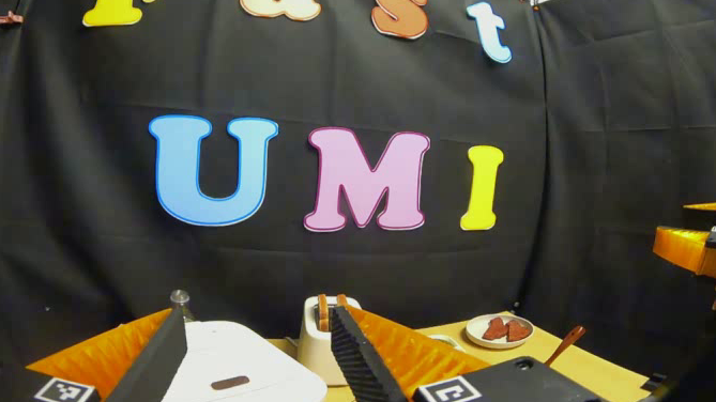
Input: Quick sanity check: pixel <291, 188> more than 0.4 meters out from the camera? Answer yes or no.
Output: yes
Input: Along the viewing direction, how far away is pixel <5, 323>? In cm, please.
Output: Maybe 52.0 centimeters.
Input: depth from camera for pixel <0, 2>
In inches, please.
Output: That's 15.1 inches.
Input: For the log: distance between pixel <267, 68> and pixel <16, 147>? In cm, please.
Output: Looks like 74.3 centimeters.
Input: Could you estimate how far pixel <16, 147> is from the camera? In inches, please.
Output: It's 21.7 inches away.
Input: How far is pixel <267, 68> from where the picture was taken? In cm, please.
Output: Estimated at 79.2 centimeters.
